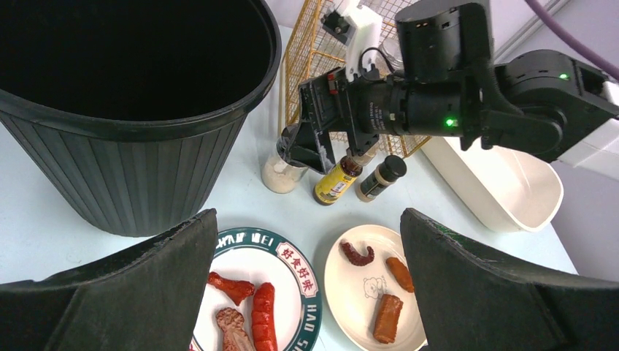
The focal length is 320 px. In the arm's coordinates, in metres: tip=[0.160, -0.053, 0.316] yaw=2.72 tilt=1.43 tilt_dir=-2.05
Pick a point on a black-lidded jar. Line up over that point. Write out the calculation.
Black-lidded jar: pixel (390, 171)
Spot straight below the gripper: (221, 310)
Error right in the picture ≈ 0.227 m
Error up in the picture ≈ 0.210 m
Picture right, in the arm's axes = (cos(yaw), sin(yaw)) = (cos(2.72), sin(2.72)) = (-0.912, 0.409)
Picture up, in the arm's axes = (-sin(yaw), cos(yaw)) = (-0.409, -0.912)
Move = error right × picture right + error up × picture up = 0.227 × (-0.912, 0.409) + 0.210 × (-0.409, -0.912) = (-0.293, -0.099) m
Goal = tip + move = (0.160, -0.053) + (-0.293, -0.099) = (-0.133, -0.152) m
Length of the move = √((-0.293)² + (-0.099)²) = 0.309 m
Lined up already (within 0.02 m)? 0.309 ≥ 0.02, so no
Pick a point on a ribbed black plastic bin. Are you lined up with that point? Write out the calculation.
Ribbed black plastic bin: pixel (136, 78)
Spot straight below the gripper: (221, 310)
Error right in the picture ≈ -0.155 m
Error up in the picture ≈ 0.251 m
Picture right, in the arm's axes = (cos(yaw), sin(yaw)) = (cos(2.72), sin(2.72)) = (-0.912, 0.409)
Picture up, in the arm's axes = (-sin(yaw), cos(yaw)) = (-0.409, -0.912)
Move = error right × picture right + error up × picture up = -0.155 × (-0.912, 0.409) + 0.251 × (-0.409, -0.912) = (0.039, -0.292) m
Goal = tip + move = (0.160, -0.053) + (0.039, -0.292) = (0.199, -0.345) m
Length of the move = √(0.039² + (-0.292)²) = 0.295 m
Lined up (within 0.02 m)? 0.295 ≥ 0.02, so no
